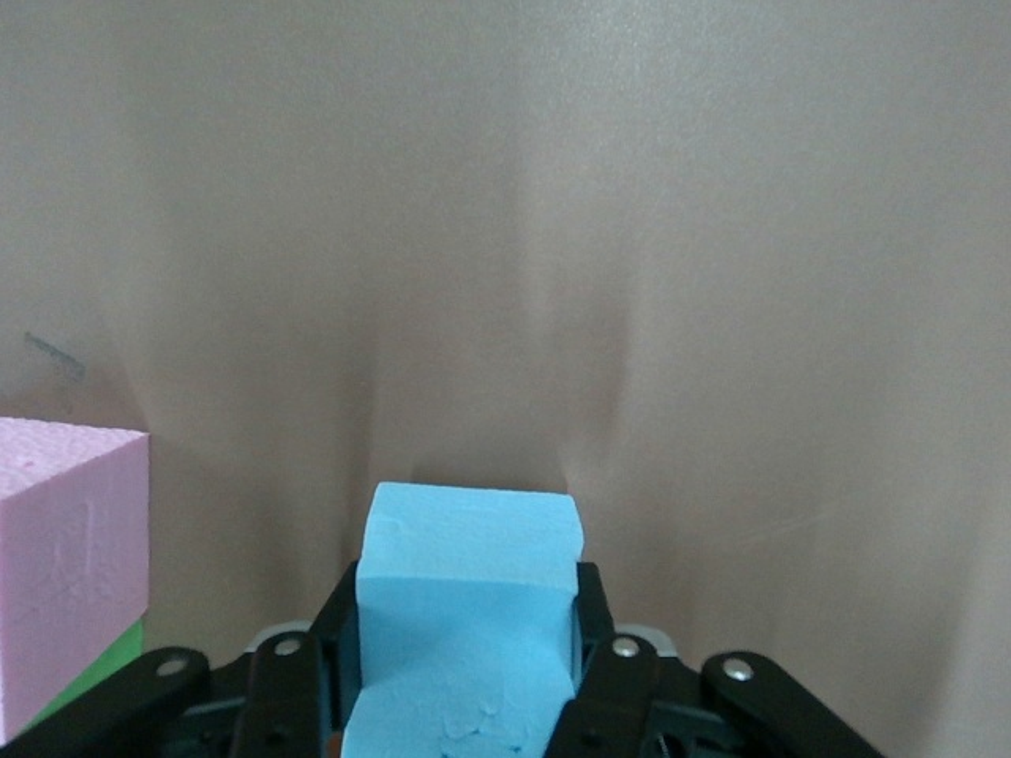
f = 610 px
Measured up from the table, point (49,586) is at 4.4 centimetres.
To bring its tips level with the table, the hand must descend 3.6 centimetres.
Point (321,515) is 0.0 centimetres above the table.
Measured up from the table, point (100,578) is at 2.5 centimetres.
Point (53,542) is 4.2 centimetres above the table.
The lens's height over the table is 18.5 centimetres.
